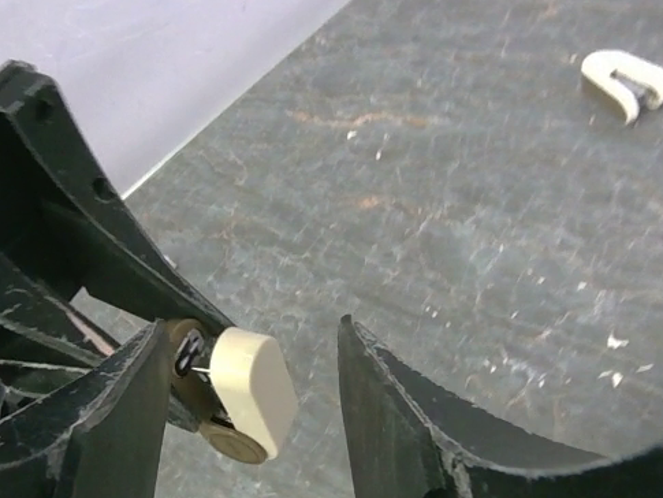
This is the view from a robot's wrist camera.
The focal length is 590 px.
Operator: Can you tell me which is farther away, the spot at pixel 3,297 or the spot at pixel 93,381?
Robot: the spot at pixel 3,297
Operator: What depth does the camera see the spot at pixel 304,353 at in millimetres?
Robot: around 472 millimetres
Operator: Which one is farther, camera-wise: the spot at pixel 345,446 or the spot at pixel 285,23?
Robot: the spot at pixel 285,23
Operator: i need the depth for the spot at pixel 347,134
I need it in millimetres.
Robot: around 605 millimetres
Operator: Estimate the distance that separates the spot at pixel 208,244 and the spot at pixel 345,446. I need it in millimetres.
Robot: around 262 millimetres
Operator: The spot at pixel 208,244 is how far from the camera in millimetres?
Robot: around 589 millimetres
